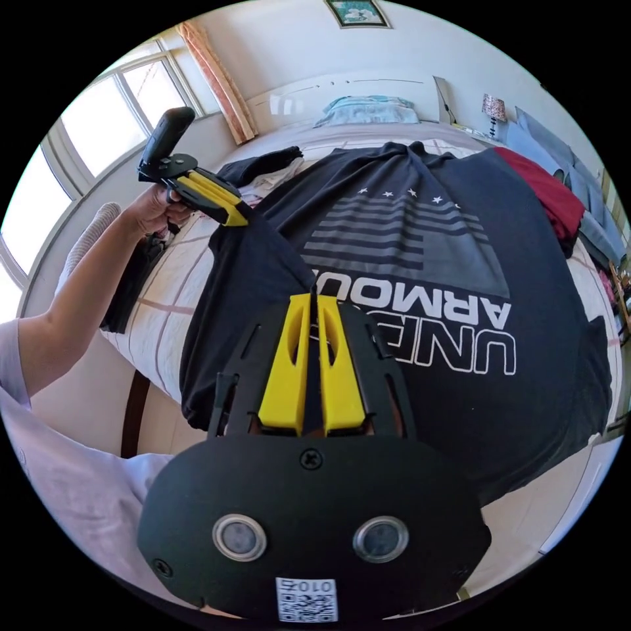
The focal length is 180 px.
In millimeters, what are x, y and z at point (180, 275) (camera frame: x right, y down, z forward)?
(-292, -98, 332)

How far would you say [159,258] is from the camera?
1.398 feet

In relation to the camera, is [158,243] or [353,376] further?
[158,243]

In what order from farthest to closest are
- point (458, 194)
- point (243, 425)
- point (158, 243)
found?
point (158, 243) > point (458, 194) > point (243, 425)

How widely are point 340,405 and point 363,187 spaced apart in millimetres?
388

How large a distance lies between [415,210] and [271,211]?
26.5cm

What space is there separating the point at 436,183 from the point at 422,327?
32.3cm

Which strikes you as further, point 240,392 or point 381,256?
point 381,256

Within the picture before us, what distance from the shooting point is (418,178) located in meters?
0.285

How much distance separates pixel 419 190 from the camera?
27.0 cm

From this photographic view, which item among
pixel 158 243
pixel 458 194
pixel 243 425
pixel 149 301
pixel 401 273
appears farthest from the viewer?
pixel 158 243

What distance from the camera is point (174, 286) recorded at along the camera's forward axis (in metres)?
0.321

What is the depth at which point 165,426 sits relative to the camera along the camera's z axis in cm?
83.6

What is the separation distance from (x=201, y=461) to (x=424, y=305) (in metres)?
0.211

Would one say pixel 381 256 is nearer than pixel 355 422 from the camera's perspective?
No

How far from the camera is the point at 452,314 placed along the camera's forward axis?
0.530ft

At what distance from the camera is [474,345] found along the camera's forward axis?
0.468ft

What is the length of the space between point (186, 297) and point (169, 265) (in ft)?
0.626

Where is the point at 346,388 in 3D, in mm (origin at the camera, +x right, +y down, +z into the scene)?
(13, 26, 69)

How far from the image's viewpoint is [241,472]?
4.0 cm

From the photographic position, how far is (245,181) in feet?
1.091

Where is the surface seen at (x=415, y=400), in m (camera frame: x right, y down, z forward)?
(0.091, 0.072, 0.143)

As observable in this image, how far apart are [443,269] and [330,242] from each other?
155mm
